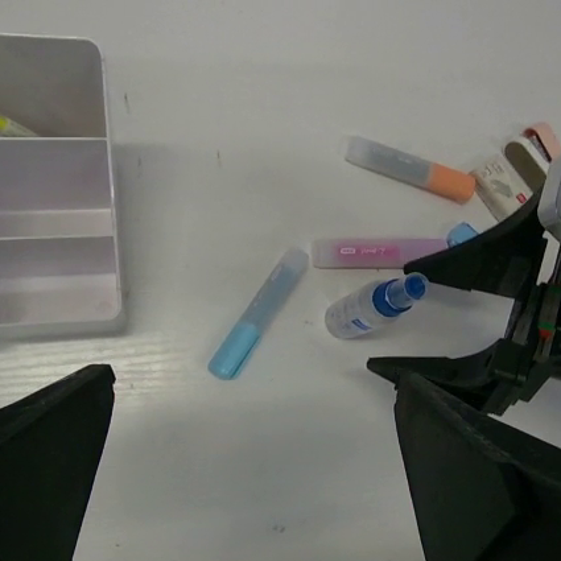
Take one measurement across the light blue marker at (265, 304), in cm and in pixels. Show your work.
True size ≈ 12.1 cm
Edge pixels: (218, 376), (302, 251)
Apparent size = √((302 - 218)² + (376 - 251)²) = 151 px
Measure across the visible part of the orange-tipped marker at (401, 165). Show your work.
True size ≈ 11.7 cm
Edge pixels: (349, 147), (474, 192)
Apparent size = √((474 - 349)² + (192 - 147)²) = 133 px
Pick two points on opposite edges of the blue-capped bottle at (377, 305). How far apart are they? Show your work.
True size ≈ 2.9 cm
Edge pixels: (367, 284), (386, 323)
Apparent size = √((386 - 367)² + (323 - 284)²) = 43 px
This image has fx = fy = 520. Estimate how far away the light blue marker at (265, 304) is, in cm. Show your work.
Depth = focal length · true size / apparent size = 520 · 12.1 / 151 = 41.7 cm
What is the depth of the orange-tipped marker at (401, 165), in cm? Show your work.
Depth = focal length · true size / apparent size = 520 · 11.7 / 133 = 45.7 cm
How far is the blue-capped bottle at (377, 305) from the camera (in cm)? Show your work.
Depth = focal length · true size / apparent size = 520 · 2.9 / 43 = 35.1 cm
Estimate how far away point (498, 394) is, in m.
0.27
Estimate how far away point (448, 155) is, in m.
0.47
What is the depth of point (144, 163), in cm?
41.2
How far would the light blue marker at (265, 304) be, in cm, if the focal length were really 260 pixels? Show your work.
Depth = focal length · true size / apparent size = 260 · 12.1 / 151 = 20.8 cm
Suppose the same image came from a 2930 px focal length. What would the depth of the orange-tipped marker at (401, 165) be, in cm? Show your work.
Depth = focal length · true size / apparent size = 2930 · 11.7 / 133 = 257.8 cm
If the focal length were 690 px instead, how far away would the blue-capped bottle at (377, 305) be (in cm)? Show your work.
Depth = focal length · true size / apparent size = 690 · 2.9 / 43 = 46.5 cm
